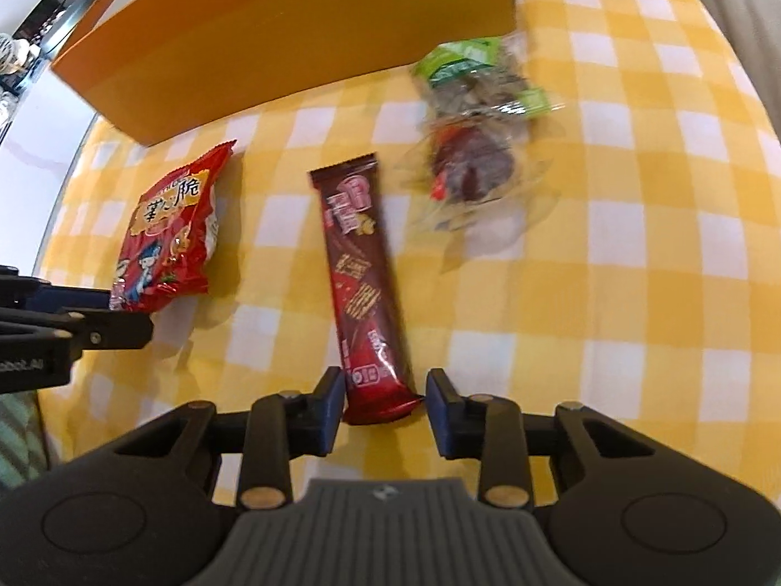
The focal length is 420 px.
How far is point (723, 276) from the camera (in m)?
0.141
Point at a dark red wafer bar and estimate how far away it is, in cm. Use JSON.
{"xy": [361, 283], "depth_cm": 17.6}
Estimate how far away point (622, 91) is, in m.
0.183
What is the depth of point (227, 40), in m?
0.202
